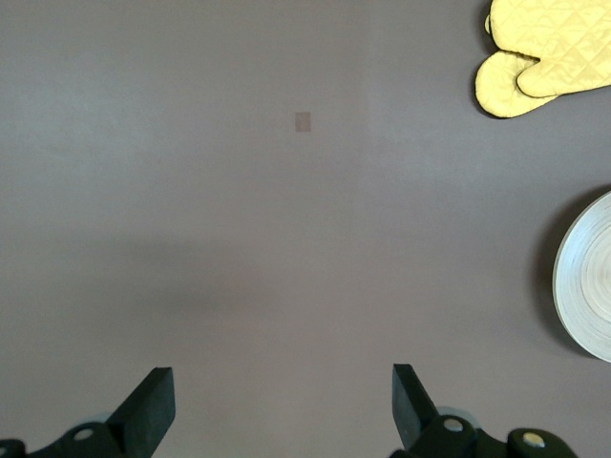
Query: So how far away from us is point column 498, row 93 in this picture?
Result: approx. 55cm
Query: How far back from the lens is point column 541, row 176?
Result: approx. 58cm
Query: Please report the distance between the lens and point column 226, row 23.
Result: approx. 55cm
